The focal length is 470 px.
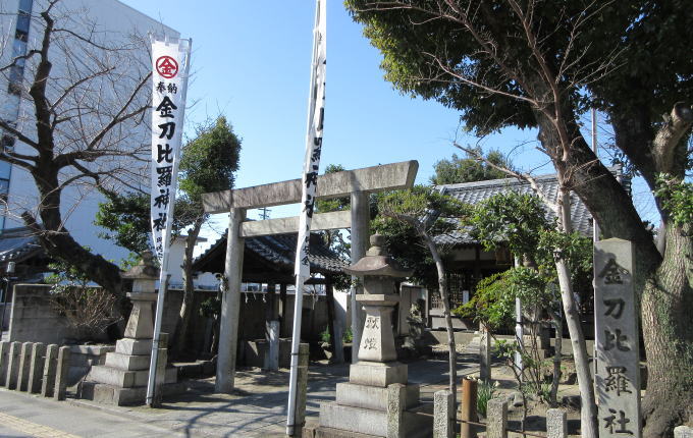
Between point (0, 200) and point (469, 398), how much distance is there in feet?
34.7

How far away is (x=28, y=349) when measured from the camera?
382 inches

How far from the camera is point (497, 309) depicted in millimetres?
6430

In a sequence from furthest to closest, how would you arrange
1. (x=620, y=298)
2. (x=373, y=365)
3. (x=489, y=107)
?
(x=489, y=107) > (x=373, y=365) > (x=620, y=298)

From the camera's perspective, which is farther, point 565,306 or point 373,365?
point 373,365

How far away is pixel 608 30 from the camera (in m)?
7.05

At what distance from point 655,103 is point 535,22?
8.02ft

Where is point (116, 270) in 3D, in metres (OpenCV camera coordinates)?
(-5.69, 1.28, 11.57)

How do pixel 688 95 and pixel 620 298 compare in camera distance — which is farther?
pixel 688 95

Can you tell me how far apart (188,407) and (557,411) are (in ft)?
22.0

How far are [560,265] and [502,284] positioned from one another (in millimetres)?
2455

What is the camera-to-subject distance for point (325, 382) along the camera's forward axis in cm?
1160

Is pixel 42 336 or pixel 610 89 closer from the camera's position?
pixel 610 89

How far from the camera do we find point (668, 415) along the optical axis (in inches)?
241

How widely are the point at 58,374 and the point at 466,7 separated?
10144mm

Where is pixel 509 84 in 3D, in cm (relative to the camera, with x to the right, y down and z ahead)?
(324, -269, 931)

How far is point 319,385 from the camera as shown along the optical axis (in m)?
11.2

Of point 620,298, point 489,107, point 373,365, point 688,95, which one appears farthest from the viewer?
point 489,107

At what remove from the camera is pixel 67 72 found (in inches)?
466

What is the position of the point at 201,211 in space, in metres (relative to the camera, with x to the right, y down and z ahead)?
(-3.94, -0.21, 12.66)

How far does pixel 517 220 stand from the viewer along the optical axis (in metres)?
5.67

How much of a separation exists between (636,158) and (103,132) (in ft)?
35.8

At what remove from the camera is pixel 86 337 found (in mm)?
12055
